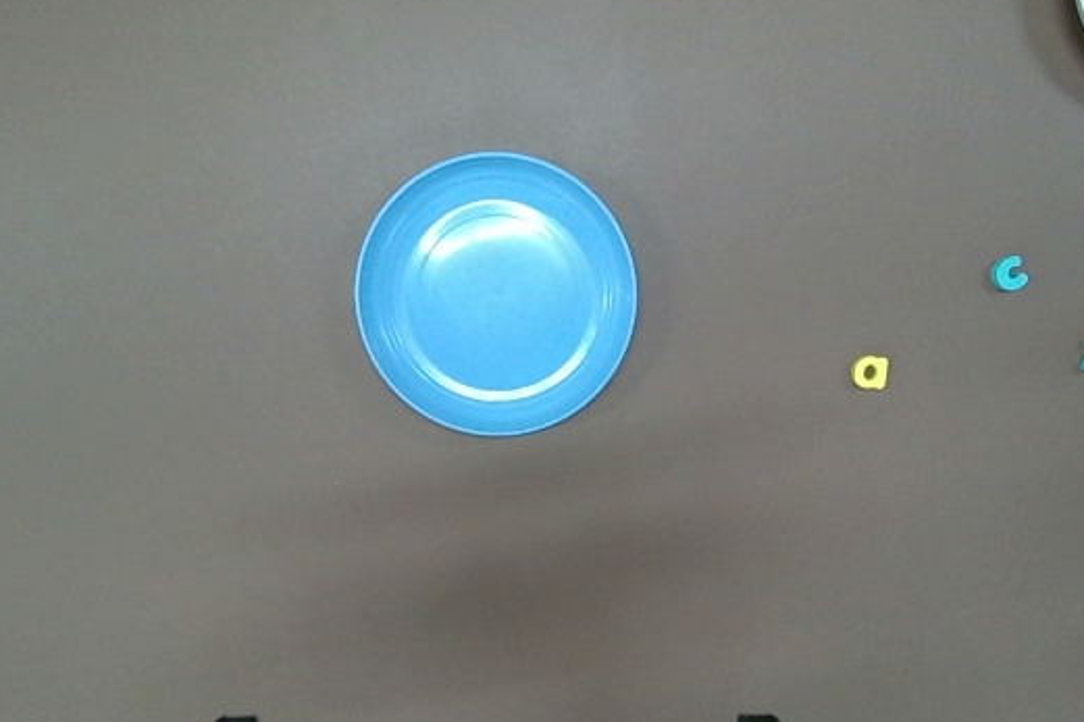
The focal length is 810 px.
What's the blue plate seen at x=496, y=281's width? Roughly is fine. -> 20 centimetres
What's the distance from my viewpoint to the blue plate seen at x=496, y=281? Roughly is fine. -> 58 centimetres
